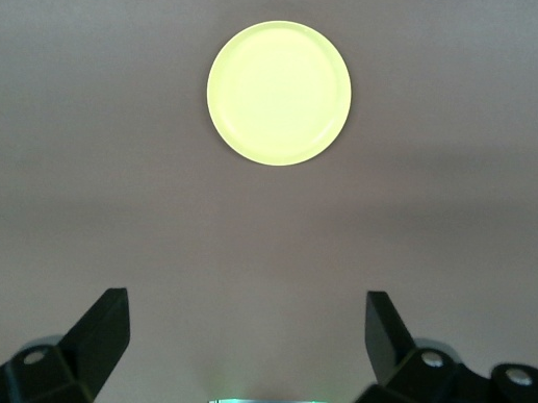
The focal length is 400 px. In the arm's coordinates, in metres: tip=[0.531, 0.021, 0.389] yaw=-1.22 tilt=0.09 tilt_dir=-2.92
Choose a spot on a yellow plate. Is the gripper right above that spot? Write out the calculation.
Yellow plate: at (279, 91)
Spot straight below the gripper: (270, 139)
Error right in the picture ≈ 0.012 m
Error up in the picture ≈ 0.064 m
Picture right, in the arm's axes = (cos(yaw), sin(yaw)) = (cos(-1.22), sin(-1.22)) = (0.344, -0.939)
Picture up, in the arm's axes = (-sin(yaw), cos(yaw)) = (0.939, 0.344)
Move = error right · picture right + error up · picture up = 0.012 · (0.344, -0.939) + 0.064 · (0.939, 0.344) = (0.064, 0.011) m
New position = tip + move = (0.531, 0.021) + (0.064, 0.011) = (0.595, 0.032) m
Distance to move = √(0.064² + 0.011²) = 0.065 m
Lined up (within 0.02 m)? 0.065 ≥ 0.02, so no
